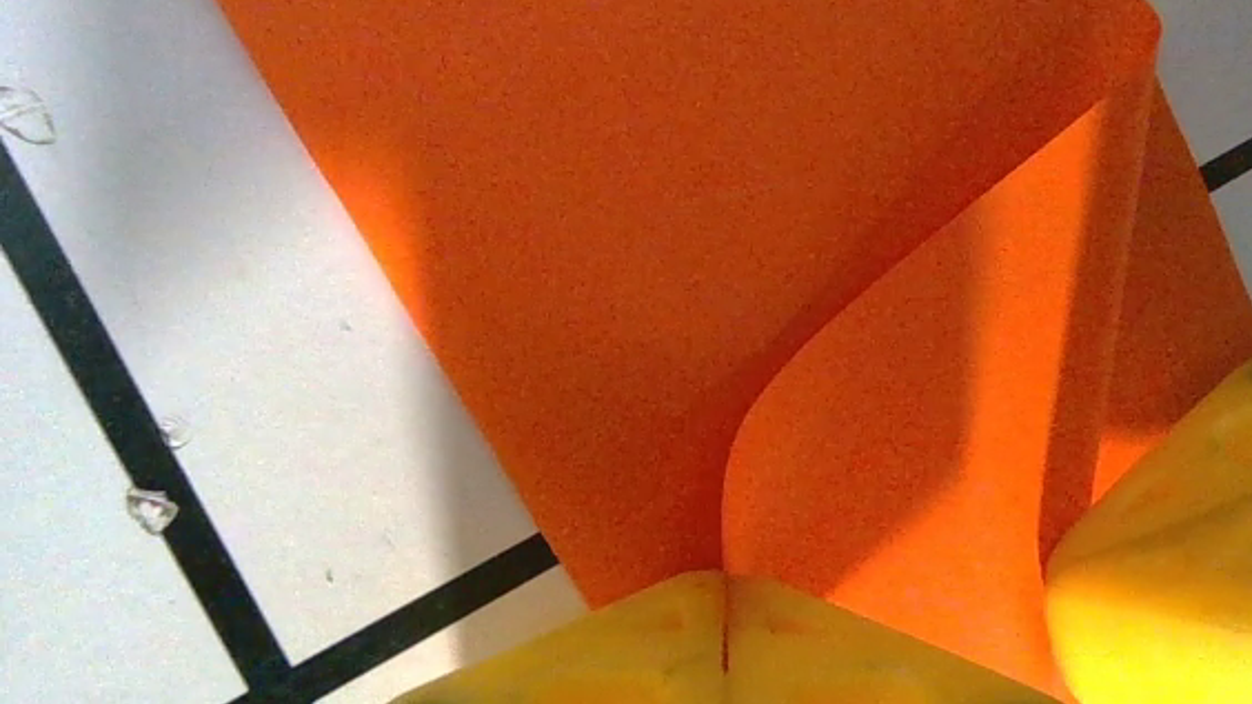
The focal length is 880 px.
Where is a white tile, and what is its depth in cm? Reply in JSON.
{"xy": [334, 451], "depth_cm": 8.2}
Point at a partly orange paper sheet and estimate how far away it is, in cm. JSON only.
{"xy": [722, 94], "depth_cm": 9.5}
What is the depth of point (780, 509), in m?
0.09
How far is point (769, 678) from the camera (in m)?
0.07
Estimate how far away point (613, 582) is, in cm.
9.1
